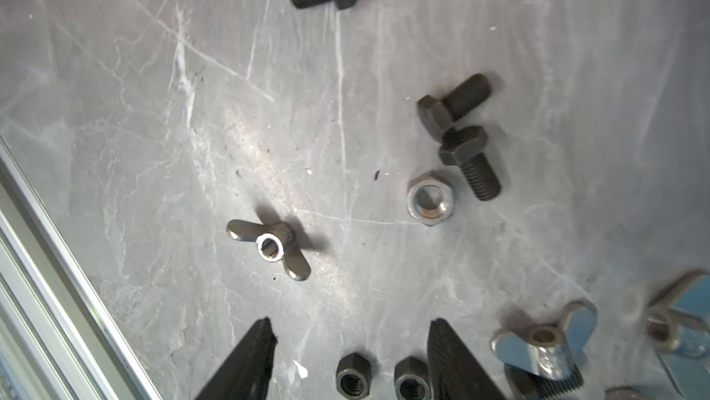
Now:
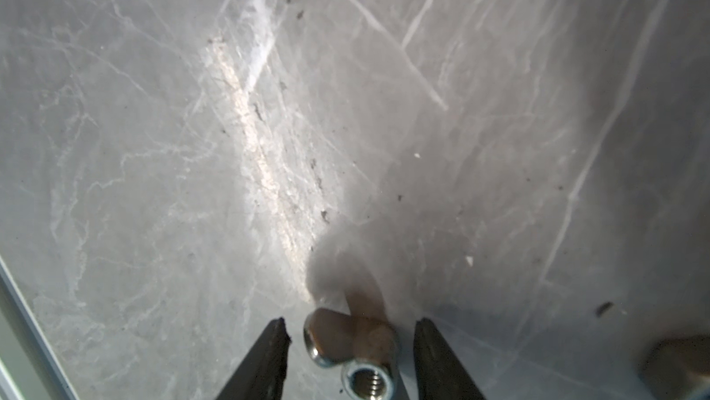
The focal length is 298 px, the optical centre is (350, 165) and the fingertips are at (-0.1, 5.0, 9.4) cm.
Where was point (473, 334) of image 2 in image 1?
[326, 213]
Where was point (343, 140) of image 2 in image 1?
[235, 131]
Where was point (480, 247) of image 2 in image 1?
[311, 163]
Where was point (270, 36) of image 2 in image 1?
[192, 93]
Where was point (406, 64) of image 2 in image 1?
[251, 86]
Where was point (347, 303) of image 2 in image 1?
[259, 218]
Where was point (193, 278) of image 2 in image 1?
[183, 235]
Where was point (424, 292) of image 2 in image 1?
[295, 198]
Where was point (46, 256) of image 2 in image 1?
[103, 252]
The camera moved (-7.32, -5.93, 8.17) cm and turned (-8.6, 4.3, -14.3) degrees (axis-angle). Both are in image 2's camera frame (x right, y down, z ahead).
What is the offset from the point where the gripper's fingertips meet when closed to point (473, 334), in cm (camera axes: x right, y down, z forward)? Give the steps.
Same point in image 1: (326, 213)
Lens distortion: small
With the camera's turn undone = (326, 213) rotated by (8.6, -4.3, 14.3) degrees = (298, 158)
Disparity in y = 158 - 334 = -176 px
Pixels from centre = 158 - 165 = -7 px
Depth = (focal length * move down - pixels from centre * move ahead) / disparity = (298 * (-5.93) - (-7) * 8.17) / (-176) = (-1767.14 - (-57.19)) / (-176) = -1709.95 / (-176) = 9.7 cm
Right of the camera ~ 4.0 cm
Down from the camera ~ 5.2 cm
Offset = (right, down, depth) - fingertips = (4.0, 5.2, 9.7) - (-0.1, 5.0, 9.4) = (4.1, 0.2, 0.3) cm
Between the fingers? maybe
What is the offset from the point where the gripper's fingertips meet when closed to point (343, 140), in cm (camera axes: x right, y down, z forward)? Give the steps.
Same point in image 1: (235, 131)
Lens distortion: small
With the camera's turn undone = (235, 131) rotated by (8.6, -4.3, 14.3) degrees = (223, 50)
Disparity in x = 223 - 343 = -120 px
Pixels from centre = 223 - 350 = -127 px
Depth = (focal length * move right - pixels from centre * move ahead) / disparity = (298 * (-7.32) - (-127) * 8.17) / (-120) = (-2181.36 - (-1037.59)) / (-120) = -1143.77 / (-120) = 9.5 cm
Right of the camera = (x - centre x) * depth / focal length = (343 - 350) * 9.5 / 298 = -0.2 cm
Down from the camera = (y - centre y) * depth / focal length = (140 - 165) * 9.5 / 298 = -0.8 cm
Offset = (right, down, depth) - fingertips = (-0.2, -0.8, 9.5) - (-0.1, 5.0, 9.4) = (-0.1, -5.8, 0.1) cm
Between the fingers? no
